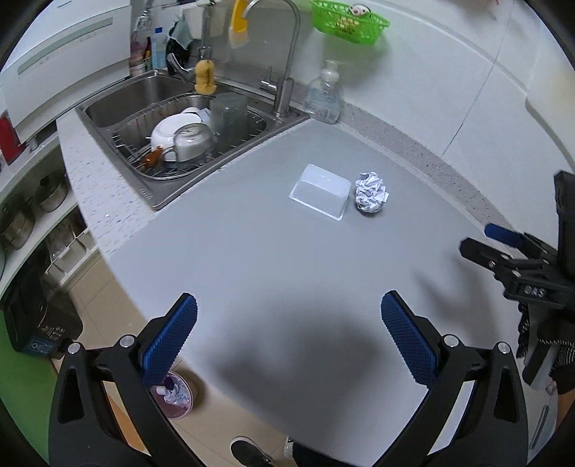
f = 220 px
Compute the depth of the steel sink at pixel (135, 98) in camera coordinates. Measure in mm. approx. 606 mm
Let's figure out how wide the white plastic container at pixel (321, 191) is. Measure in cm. approx. 6.9 cm
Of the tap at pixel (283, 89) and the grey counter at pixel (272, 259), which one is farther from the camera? the tap
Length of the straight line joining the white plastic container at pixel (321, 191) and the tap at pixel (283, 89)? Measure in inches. approx. 11.0 in
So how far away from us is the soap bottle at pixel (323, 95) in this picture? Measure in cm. approx. 41.2 cm
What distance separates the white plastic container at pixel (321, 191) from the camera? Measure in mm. approx. 280 mm
